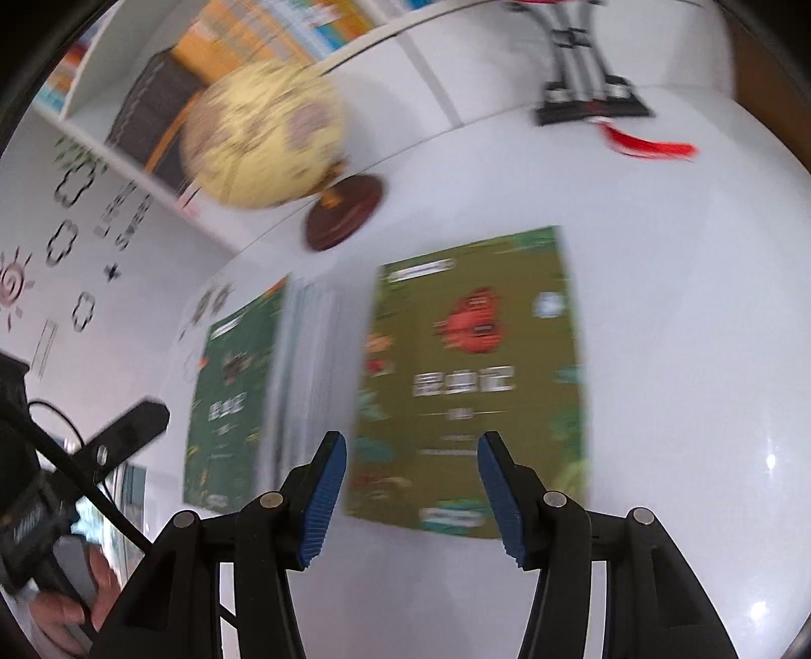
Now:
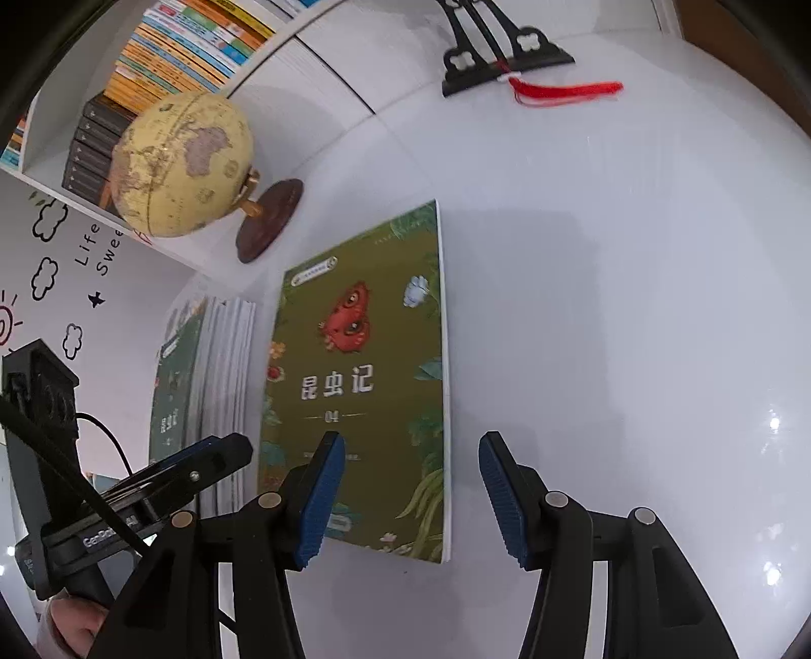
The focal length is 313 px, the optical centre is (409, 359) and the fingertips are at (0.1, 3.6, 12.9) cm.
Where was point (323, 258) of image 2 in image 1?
[432, 258]
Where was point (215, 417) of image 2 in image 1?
[299, 407]
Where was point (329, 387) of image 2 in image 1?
[453, 384]
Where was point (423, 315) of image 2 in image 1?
[558, 326]
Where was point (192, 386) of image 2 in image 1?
[271, 372]
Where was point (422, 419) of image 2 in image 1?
[562, 418]
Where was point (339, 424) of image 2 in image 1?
[471, 420]
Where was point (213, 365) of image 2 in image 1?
[296, 351]
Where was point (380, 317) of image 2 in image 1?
[512, 323]
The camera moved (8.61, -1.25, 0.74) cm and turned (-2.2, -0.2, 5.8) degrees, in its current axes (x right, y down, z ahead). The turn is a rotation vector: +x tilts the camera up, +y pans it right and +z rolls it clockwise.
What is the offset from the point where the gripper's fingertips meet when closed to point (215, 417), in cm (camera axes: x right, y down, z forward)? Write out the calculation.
Same point in image 1: (299, 407)
Lens distortion: too large to triangulate
Depth ≈ 23.7 cm
Right of the camera ≈ -17.4 cm
Down from the camera ≈ 5.2 cm
From the fingertips = (right, down, depth) − fingertips = (-17.4, 5.2, 23.7) − (0.1, 3.6, 12.9) = (-17.5, 1.6, 10.8) cm
Between the fingers? no
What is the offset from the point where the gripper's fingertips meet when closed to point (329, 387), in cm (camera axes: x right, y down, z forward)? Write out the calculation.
Same point in image 1: (453, 384)
Lens distortion: small
Without the rotation = (453, 384) rotated by (2.2, 0.2, -5.8) degrees = (456, 367)
Disparity in x = 456 − 329 = 127 px
Pixels from centre = 456 − 409 = 47 px
Depth = (focal length × move right − pixels from centre × move ahead) / disparity = (313 × 8.61 − 47 × 0.74) / 127 = (2694.93 − 34.78) / 127 = 2660.15 / 127 = 20.9 cm
Right of the camera ≈ -5.5 cm
Down from the camera ≈ 1.9 cm
From the fingertips = (right, down, depth) − fingertips = (-5.5, 1.9, 20.9) − (0.1, 3.6, 12.9) = (-5.6, -1.7, 8.0) cm
Between the fingers? no
